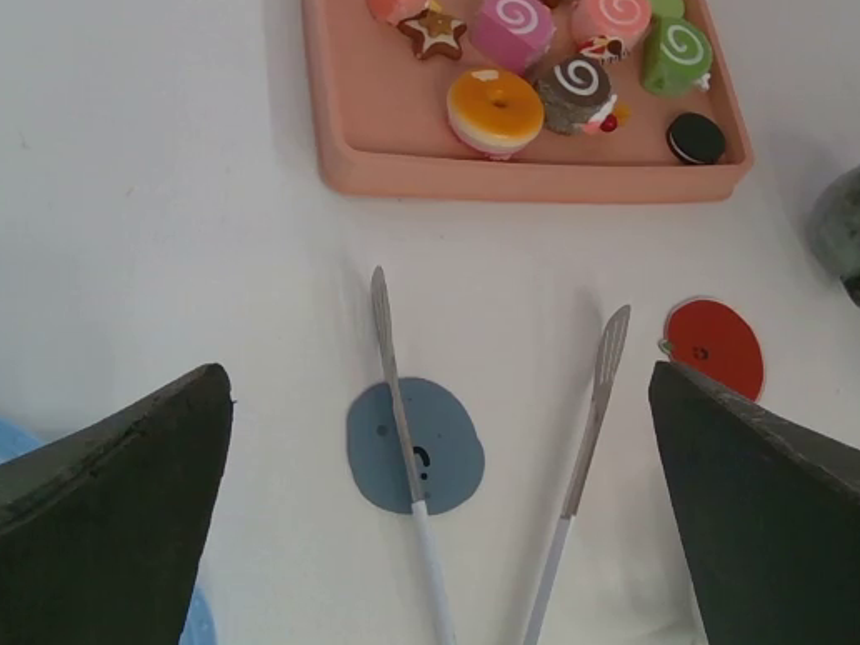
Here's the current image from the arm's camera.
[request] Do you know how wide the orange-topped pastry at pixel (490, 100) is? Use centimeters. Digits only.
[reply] 6.8
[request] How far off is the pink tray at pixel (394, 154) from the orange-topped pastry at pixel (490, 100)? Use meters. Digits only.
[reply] 0.086
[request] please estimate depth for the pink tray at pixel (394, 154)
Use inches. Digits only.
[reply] 18.8
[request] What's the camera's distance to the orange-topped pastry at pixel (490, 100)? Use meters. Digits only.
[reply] 0.509
